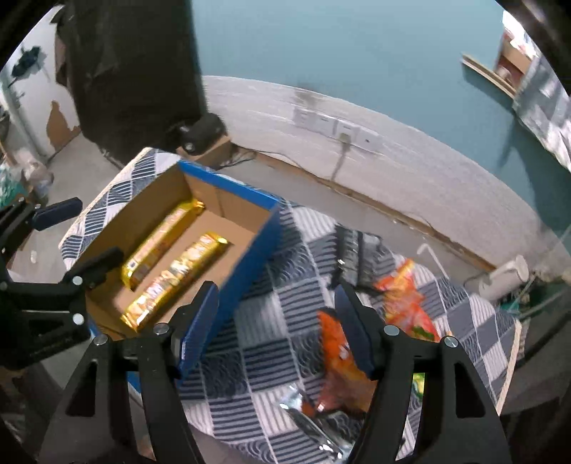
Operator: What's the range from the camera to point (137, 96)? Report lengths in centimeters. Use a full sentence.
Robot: The distance between the lens and point (137, 96) is 62.0 centimeters.
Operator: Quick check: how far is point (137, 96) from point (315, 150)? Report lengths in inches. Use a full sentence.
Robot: As the crow flies, point (137, 96) to point (315, 150) is 30.4 inches.
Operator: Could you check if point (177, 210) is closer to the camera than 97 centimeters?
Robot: Yes.
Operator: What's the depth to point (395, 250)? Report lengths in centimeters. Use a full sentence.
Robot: The distance between the lens and point (395, 250) is 78.7 centimeters.
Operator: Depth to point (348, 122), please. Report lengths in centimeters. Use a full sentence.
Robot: The camera sees point (348, 122) at a depth of 68.0 centimeters.
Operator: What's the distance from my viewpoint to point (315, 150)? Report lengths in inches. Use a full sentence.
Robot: Along the camera's viewing axis, point (315, 150) is 33.8 inches out.
